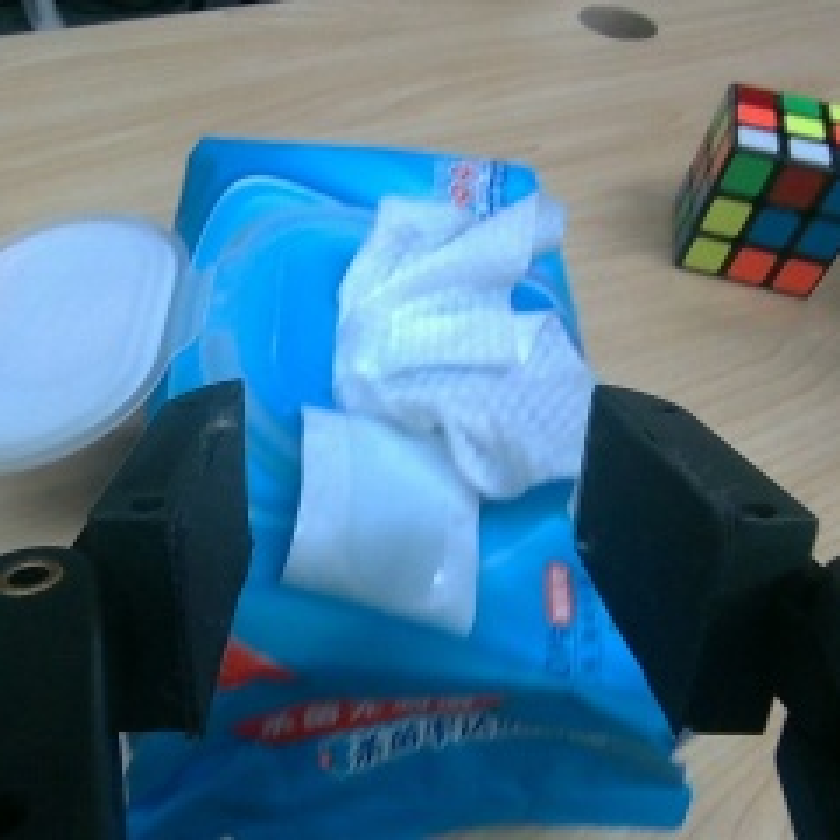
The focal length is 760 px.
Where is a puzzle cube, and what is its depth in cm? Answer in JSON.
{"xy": [785, 176], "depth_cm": 28.0}
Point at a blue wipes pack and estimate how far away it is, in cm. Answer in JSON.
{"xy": [400, 726], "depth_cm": 14.0}
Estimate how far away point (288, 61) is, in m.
0.412
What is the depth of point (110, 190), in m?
0.325
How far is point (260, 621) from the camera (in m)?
0.137
